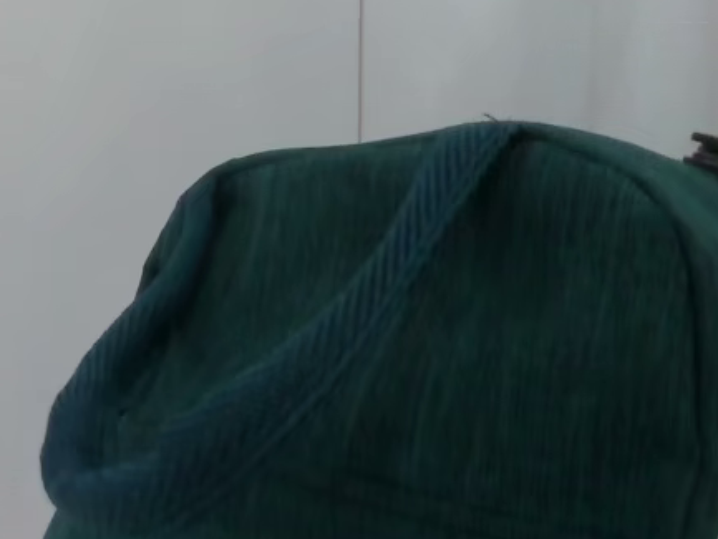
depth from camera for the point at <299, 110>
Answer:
The point at <299, 110> is at a depth of 65.0cm.
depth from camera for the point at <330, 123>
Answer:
The point at <330, 123> is at a depth of 67.6cm.
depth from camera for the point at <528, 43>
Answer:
The point at <528, 43> is at a depth of 87.6cm.
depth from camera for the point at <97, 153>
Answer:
The point at <97, 153> is at a depth of 52.7cm.
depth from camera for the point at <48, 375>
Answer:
The point at <48, 375> is at a depth of 50.8cm.
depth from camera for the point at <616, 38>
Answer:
The point at <616, 38> is at a depth of 101.2cm.
